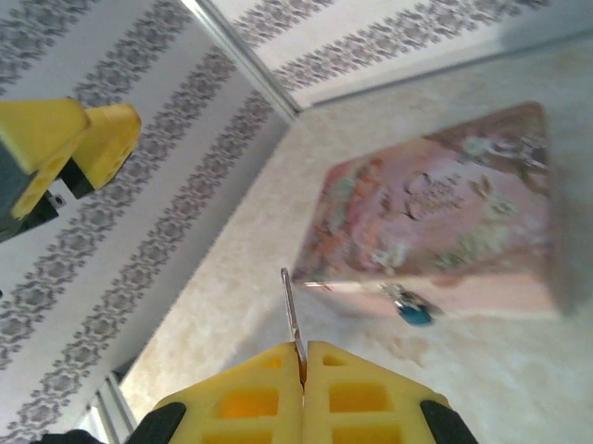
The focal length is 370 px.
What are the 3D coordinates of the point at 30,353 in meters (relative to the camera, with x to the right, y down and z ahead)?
(-0.486, 0.233, 0.657)

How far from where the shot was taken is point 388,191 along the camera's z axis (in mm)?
382

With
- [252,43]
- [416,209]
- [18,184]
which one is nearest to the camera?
[18,184]

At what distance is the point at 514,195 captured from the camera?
0.282 m

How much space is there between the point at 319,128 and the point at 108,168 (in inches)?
22.57

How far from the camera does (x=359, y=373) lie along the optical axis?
0.074 meters

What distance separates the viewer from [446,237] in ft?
0.992

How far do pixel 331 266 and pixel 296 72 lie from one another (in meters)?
0.602

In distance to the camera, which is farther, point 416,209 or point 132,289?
point 132,289

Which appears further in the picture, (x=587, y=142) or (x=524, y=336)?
(x=587, y=142)

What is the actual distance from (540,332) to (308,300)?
270mm

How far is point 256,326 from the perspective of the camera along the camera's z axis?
52.7cm

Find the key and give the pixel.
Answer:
(290, 310)

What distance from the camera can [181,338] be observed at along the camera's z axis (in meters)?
0.642

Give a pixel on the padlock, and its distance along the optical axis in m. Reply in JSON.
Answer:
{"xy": [414, 311], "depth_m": 0.334}

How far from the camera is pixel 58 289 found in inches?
26.64

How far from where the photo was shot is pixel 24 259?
0.641 metres

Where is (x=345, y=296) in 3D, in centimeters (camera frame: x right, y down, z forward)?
(4.9, 7.1, 36.8)

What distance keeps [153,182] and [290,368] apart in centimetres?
76.1
